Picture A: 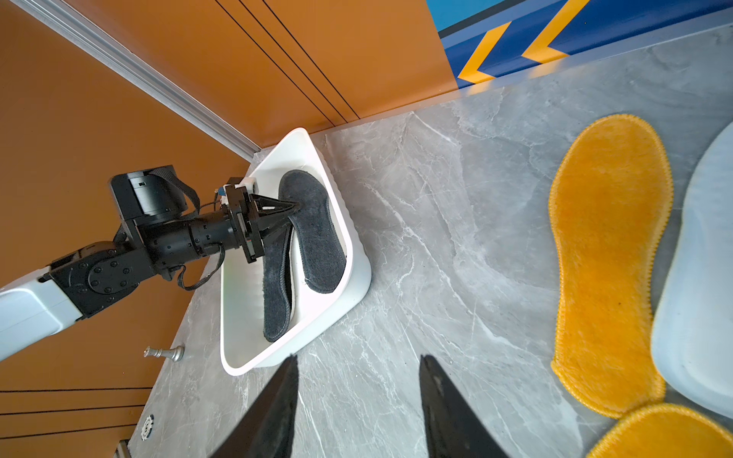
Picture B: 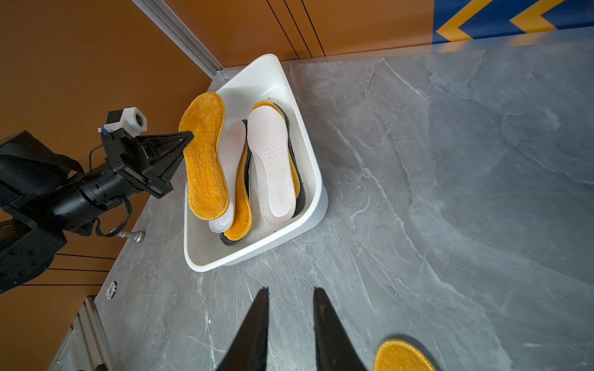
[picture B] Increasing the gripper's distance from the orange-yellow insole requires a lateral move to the right.
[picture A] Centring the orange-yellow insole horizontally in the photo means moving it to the left.
